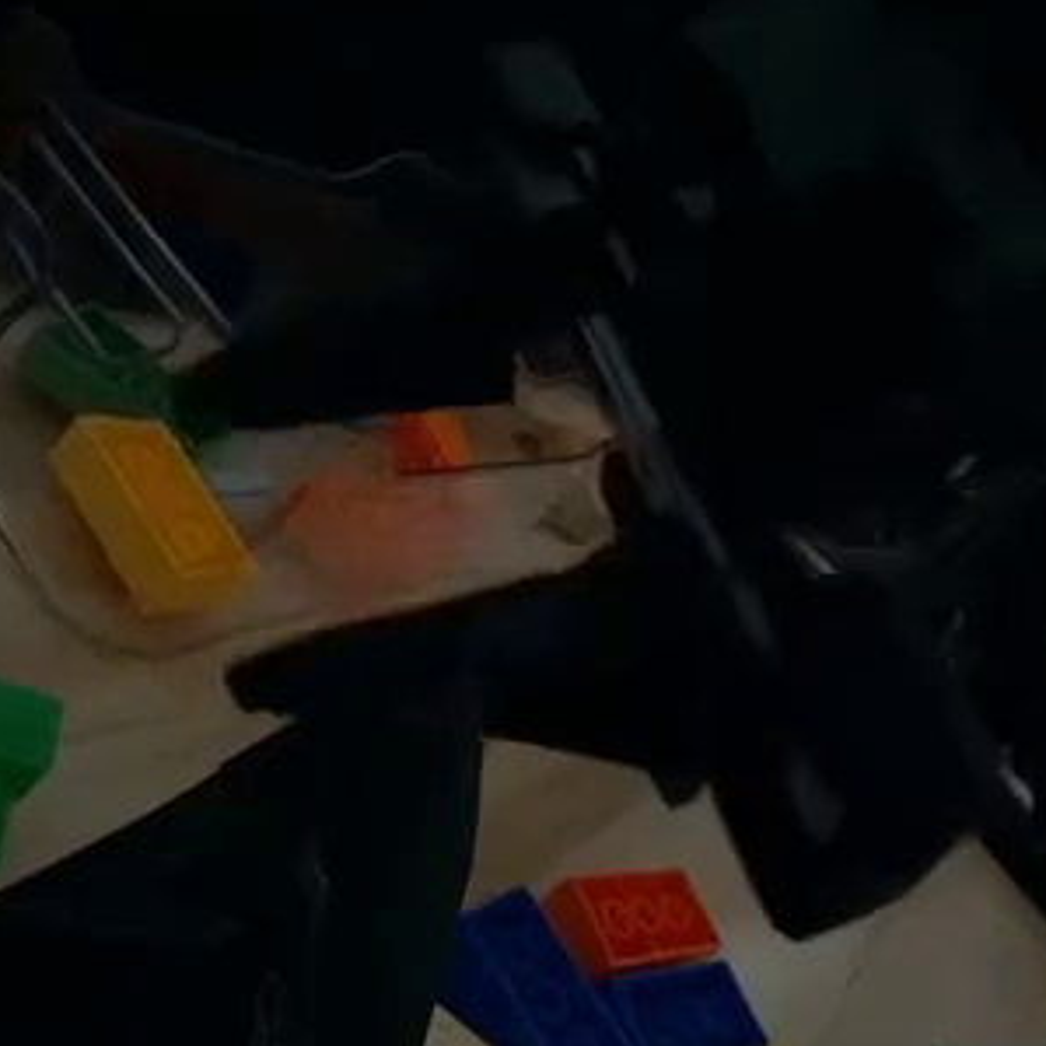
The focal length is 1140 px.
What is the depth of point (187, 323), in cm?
48.3
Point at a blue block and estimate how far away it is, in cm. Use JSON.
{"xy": [694, 1030], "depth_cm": 36.0}
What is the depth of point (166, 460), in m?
0.366
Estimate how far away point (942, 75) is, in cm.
17.6
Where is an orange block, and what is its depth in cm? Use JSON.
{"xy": [631, 918], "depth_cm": 37.7}
